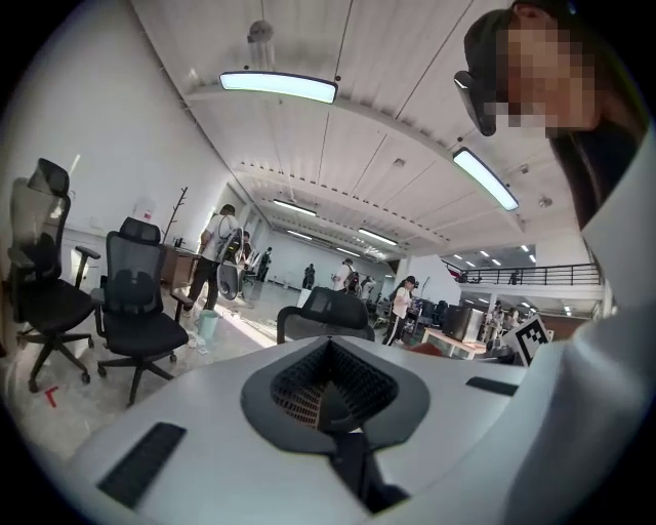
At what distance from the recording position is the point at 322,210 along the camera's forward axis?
14.635 feet

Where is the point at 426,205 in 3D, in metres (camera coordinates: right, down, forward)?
(1.914, -1.091, 2.618)

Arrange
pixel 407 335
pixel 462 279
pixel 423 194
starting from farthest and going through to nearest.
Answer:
pixel 462 279
pixel 407 335
pixel 423 194

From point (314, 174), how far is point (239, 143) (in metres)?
1.59

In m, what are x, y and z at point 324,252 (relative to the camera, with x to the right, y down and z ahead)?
(-0.132, -0.308, 5.297)

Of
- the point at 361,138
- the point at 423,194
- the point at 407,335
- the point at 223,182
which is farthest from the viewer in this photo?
the point at 407,335

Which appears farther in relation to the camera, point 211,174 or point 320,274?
point 320,274

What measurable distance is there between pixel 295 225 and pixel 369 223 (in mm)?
2475

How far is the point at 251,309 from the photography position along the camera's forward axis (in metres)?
3.01

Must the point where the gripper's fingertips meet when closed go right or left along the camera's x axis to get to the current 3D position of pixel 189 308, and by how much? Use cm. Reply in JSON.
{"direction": "left", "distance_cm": 197.5}

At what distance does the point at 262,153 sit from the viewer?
2.49m

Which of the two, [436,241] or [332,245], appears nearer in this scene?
[436,241]

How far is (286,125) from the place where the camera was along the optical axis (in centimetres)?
175.5

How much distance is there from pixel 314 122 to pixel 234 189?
3.09 metres

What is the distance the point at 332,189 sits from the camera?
3.21m

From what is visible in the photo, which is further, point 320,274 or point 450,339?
point 320,274

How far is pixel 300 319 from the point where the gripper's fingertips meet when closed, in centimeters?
65.3

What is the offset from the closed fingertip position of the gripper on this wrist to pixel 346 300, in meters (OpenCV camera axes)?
(0.091, 0.155, 0.693)

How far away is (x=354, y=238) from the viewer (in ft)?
16.81

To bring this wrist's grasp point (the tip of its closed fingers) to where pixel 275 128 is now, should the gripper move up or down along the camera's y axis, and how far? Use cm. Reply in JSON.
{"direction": "up", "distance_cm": 205.8}

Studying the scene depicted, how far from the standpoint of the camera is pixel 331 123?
1.60m

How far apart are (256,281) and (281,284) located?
0.94 metres

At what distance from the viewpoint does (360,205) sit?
131.18 inches

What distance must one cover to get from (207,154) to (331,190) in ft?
8.68

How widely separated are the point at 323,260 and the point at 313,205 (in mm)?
1900

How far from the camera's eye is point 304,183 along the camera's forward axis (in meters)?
3.16

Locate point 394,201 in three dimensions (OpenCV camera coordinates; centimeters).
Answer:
(134.1, -123.0, 290.5)
